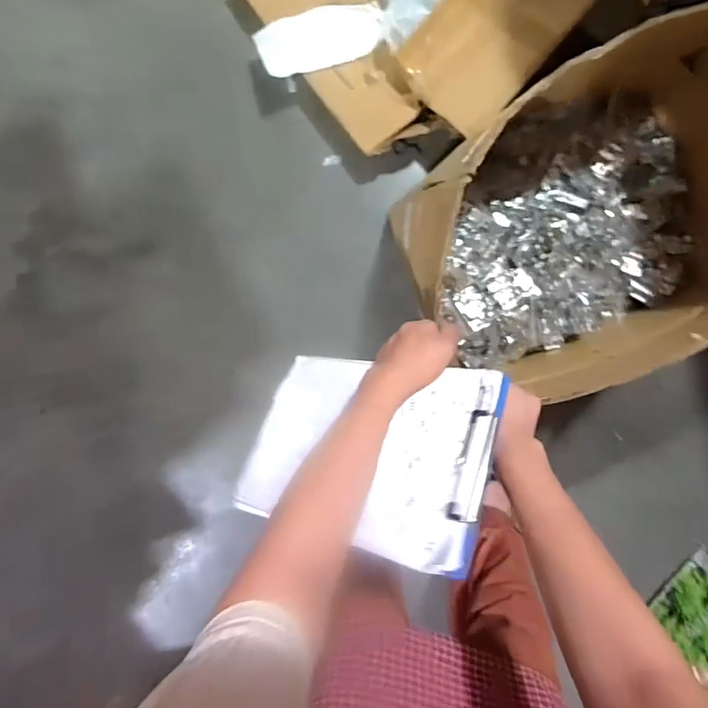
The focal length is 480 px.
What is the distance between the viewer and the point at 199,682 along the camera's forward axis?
255 mm

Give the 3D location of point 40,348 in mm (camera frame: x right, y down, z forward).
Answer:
(-705, -13, 1089)

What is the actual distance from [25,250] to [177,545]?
723 mm

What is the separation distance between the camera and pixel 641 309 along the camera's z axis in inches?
33.65

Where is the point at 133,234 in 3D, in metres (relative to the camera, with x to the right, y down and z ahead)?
(-0.472, -0.257, 1.035)

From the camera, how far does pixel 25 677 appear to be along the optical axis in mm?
1223

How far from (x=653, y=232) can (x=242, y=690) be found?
0.901 metres

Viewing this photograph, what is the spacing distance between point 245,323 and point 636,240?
785 millimetres

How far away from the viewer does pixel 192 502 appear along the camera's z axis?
109.6 cm

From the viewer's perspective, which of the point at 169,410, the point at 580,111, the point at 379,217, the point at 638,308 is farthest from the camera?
the point at 169,410

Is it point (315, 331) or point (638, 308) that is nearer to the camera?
point (638, 308)

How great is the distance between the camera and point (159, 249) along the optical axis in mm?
1048

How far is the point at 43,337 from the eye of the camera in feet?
3.546

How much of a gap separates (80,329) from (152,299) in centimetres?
17.9

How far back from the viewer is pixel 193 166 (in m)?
0.997

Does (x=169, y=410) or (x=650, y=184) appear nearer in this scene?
(x=650, y=184)

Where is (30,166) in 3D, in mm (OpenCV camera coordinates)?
(-687, -398, 1029)

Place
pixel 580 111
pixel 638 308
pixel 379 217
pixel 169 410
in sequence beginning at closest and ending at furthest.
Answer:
1. pixel 580 111
2. pixel 638 308
3. pixel 379 217
4. pixel 169 410

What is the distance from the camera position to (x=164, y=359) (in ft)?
3.585

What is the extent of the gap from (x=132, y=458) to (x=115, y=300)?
0.392m

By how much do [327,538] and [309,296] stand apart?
2.418 ft

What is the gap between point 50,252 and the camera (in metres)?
1.039
